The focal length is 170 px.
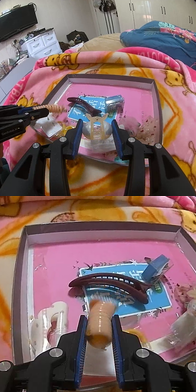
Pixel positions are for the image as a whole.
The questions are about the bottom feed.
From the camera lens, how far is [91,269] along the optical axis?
247 millimetres

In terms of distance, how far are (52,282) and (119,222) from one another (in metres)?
0.152

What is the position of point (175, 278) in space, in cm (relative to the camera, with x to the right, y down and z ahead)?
(13.1, -2.6, 26.5)

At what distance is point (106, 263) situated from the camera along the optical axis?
0.842ft

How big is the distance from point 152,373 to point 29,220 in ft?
1.079

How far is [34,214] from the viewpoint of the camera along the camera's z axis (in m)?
0.304

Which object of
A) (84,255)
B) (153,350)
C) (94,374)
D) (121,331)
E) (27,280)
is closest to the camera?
(121,331)

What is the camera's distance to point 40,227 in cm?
23.8

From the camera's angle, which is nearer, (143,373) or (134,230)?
(143,373)

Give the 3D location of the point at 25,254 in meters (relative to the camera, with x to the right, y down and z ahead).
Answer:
(-0.106, -0.056, 0.226)

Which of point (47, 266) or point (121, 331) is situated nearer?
point (121, 331)

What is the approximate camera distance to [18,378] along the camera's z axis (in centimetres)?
6.3

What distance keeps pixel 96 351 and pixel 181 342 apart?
0.112m

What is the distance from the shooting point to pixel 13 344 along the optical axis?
13.7 cm

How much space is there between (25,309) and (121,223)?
208 millimetres

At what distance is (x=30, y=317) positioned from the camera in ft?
0.630

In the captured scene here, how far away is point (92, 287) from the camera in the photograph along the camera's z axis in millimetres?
226
